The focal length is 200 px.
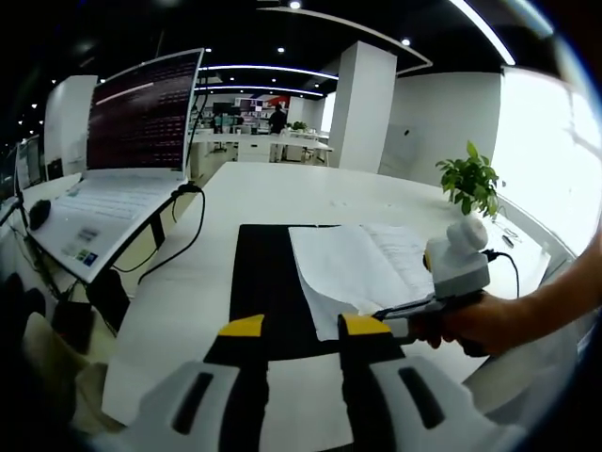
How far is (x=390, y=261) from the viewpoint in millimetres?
379

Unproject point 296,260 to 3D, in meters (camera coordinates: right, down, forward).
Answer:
(-0.012, 0.064, 0.365)

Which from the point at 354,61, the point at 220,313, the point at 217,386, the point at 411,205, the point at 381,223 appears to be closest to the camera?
the point at 217,386

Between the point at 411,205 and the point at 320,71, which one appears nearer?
the point at 411,205

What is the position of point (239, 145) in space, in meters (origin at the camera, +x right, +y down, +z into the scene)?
(-0.776, -0.978, 2.188)

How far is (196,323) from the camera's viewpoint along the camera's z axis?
0.216m

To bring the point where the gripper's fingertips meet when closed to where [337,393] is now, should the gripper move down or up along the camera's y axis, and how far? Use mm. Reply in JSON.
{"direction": "down", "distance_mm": 130}

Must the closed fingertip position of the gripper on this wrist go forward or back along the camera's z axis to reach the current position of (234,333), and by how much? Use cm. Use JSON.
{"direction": "back", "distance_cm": 3.9}

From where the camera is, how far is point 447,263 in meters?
0.152

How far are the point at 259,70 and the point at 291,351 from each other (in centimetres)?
665.2

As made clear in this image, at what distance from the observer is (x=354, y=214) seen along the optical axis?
59.5cm

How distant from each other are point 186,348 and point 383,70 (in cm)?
355.8

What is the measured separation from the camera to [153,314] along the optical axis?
205mm

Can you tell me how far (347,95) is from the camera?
2488 millimetres

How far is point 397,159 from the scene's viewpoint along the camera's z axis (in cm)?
325.6

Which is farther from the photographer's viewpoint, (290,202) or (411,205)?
(411,205)

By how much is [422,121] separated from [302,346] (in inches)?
144.18

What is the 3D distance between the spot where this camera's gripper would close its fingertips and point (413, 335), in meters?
0.127

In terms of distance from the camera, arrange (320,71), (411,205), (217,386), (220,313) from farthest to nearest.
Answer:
(320,71), (411,205), (220,313), (217,386)

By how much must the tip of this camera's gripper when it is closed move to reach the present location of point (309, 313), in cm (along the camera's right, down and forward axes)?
(0.6, 6.6, 14.9)

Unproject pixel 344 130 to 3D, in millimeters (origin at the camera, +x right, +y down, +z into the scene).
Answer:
(621, -1420, 2666)

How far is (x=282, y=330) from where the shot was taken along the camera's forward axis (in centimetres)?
23.4

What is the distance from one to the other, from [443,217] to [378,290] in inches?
25.67

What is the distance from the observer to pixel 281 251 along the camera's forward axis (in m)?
0.384

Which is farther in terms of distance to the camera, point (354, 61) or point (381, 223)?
point (354, 61)

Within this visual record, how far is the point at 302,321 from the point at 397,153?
3.786 m

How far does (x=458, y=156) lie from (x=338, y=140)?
1884 millimetres
